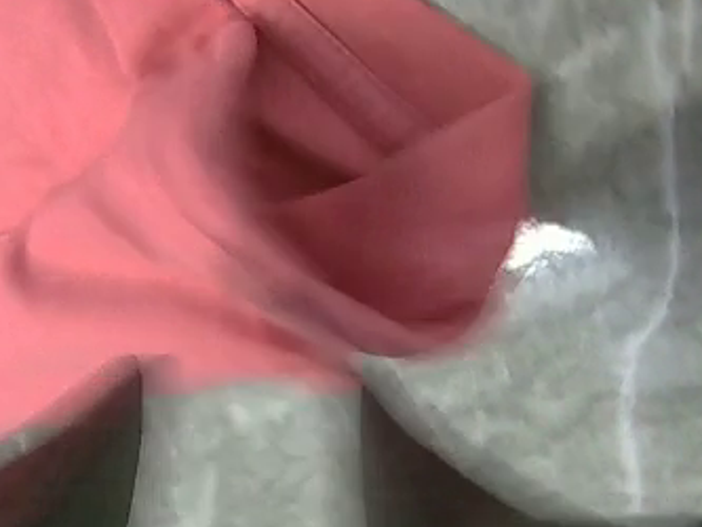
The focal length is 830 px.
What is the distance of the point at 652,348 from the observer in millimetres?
174

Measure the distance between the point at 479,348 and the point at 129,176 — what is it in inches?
3.66

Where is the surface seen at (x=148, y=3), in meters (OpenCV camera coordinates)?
(-0.045, -0.058, 0.183)

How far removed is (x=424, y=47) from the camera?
0.541ft

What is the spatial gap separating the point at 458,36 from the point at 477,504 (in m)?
0.104

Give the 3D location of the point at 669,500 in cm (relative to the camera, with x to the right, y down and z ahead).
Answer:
(7.0, 5.2, 18.8)

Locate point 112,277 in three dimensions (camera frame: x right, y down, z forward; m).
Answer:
(-0.065, 0.004, 0.223)

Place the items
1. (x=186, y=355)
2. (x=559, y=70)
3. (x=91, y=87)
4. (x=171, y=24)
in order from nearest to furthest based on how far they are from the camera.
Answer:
(x=559, y=70)
(x=171, y=24)
(x=91, y=87)
(x=186, y=355)

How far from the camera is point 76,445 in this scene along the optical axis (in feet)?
0.337

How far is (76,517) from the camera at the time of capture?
10.2 cm

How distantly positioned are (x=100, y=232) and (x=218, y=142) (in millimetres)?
62

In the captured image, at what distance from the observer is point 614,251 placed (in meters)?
0.169

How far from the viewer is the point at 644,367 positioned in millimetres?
177

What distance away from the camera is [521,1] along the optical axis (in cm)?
15.6

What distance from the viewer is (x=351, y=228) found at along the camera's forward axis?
0.558 feet

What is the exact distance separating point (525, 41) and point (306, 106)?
4.7 cm

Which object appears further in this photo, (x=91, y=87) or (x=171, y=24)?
(x=91, y=87)

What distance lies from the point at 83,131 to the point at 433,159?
0.318 ft

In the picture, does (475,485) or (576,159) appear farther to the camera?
(576,159)

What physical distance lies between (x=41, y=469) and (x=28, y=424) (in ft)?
0.692

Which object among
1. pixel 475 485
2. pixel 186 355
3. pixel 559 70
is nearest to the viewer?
pixel 475 485

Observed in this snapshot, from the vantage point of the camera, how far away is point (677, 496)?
186mm

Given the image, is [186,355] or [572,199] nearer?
[572,199]
